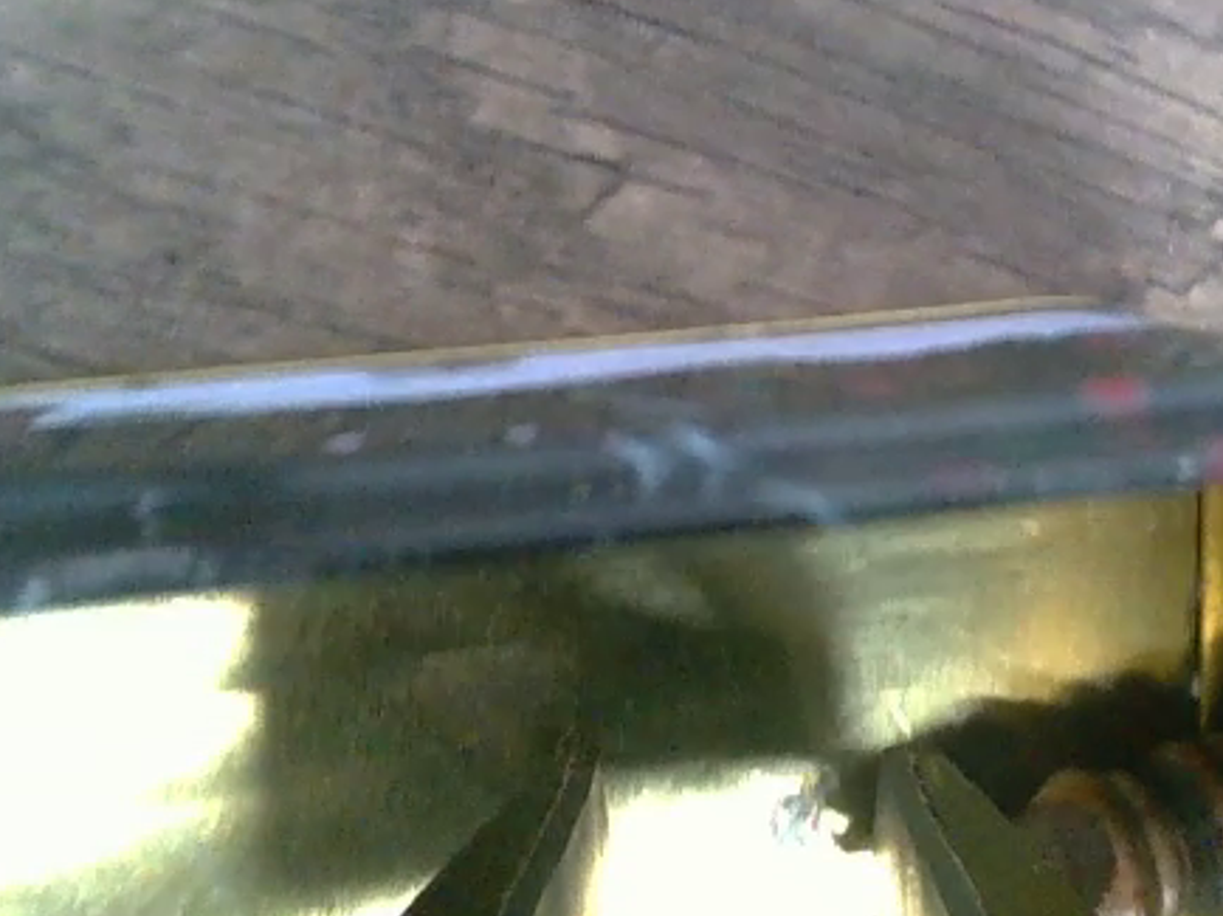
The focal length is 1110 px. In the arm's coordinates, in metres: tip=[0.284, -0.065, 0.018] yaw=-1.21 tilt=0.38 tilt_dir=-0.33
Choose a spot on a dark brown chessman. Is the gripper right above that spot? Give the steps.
Dark brown chessman: at (1187, 835)
Going straight down, the gripper lands at: (719, 773)
Offset right in the image ≈ 0.040 m
Offset up in the image ≈ -0.004 m
Image right, in the arm's axes = (cos(yaw), sin(yaw)) = (cos(-1.21), sin(-1.21)) = (0.353, -0.936)
Image up, in the arm's axes = (-sin(yaw), cos(yaw)) = (0.936, 0.353)
Move = offset right * image right + offset up * image up = 0.040 * (0.353, -0.936) + (-0.004) * (0.936, 0.353) = (0.010, -0.039) m
Goal = tip + move = (0.284, -0.065) + (0.010, -0.039) = (0.294, -0.104) m
Length of the move = sqrt(0.010^2 + (-0.039)^2) = 0.040 m
Lined up (within 0.02 m)? 0.040 >= 0.02, so no
